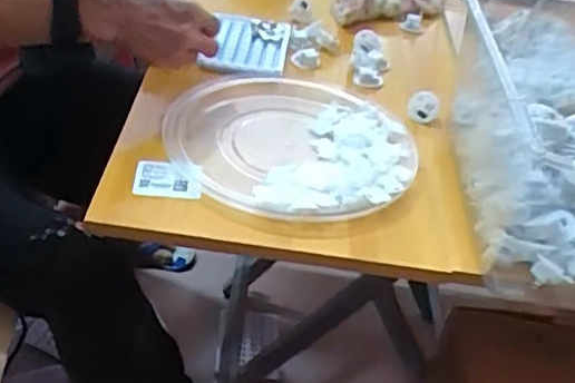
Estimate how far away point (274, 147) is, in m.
0.641
